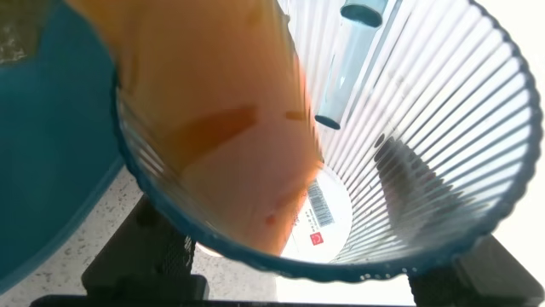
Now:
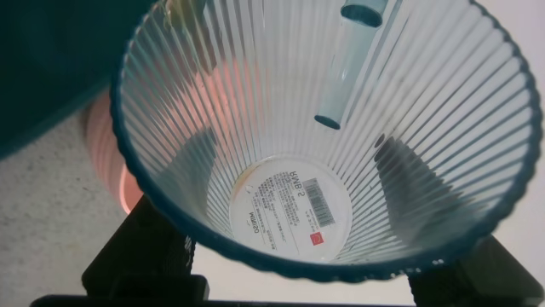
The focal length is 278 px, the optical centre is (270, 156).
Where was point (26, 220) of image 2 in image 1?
hidden
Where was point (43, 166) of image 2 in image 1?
hidden
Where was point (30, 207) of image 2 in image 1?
hidden
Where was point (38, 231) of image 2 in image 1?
hidden
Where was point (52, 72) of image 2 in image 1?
[93, 152]
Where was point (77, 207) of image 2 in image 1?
hidden
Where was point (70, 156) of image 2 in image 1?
hidden
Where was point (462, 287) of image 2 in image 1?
on the gripper
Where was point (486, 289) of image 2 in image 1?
on the gripper
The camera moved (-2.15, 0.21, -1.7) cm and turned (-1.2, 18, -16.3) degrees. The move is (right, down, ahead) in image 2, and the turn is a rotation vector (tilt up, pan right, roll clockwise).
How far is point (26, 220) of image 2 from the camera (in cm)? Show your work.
In image 1: hidden, so can't triangulate
Depth by eye: about 21.6 cm
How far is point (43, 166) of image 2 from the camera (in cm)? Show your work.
In image 1: hidden, so can't triangulate
Depth by eye: about 20.5 cm
